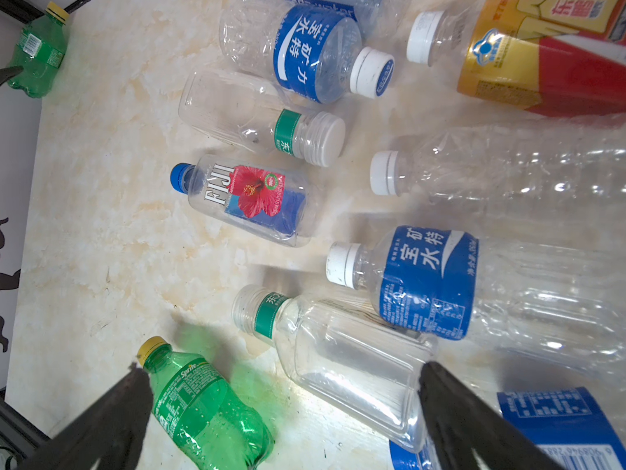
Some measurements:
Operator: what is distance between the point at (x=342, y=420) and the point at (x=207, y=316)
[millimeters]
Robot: ~165 millimeters
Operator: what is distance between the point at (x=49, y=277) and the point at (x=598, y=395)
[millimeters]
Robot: ~675 millimeters
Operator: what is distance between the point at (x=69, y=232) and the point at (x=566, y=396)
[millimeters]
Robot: ~605 millimeters
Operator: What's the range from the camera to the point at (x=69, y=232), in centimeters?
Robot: ~42 centimeters
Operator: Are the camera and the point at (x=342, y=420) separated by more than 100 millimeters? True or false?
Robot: True
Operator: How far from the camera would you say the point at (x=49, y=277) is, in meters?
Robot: ~0.44 meters
